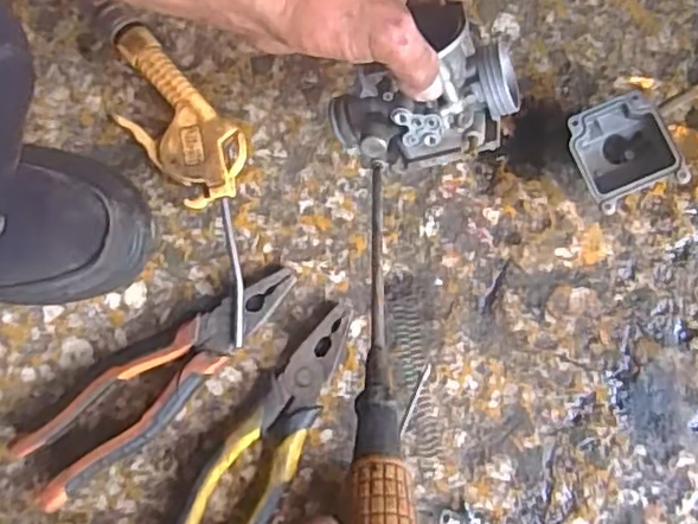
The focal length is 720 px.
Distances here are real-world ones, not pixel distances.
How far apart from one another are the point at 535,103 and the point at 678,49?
111 mm

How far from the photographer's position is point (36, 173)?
1.536ft

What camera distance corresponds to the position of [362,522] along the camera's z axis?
10.61 inches

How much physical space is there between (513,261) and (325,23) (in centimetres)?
22.6

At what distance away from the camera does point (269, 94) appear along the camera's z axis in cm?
50.3

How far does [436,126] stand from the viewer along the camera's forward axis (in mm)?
390

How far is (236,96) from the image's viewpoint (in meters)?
0.51

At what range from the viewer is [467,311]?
18.97 inches

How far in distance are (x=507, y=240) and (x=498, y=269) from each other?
0.82 inches

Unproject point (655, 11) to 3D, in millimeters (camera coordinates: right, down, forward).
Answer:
(221, -179, 478)

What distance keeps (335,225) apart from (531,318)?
14.4cm

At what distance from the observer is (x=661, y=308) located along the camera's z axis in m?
0.47

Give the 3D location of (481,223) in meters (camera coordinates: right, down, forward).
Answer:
(0.091, -0.027, 0.484)

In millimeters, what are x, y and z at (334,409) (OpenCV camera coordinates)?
(-7, 91, 484)

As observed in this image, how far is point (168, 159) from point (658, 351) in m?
0.34

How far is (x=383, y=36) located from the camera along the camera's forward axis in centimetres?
32.6

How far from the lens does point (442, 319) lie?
484mm

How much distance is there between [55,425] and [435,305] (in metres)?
0.25
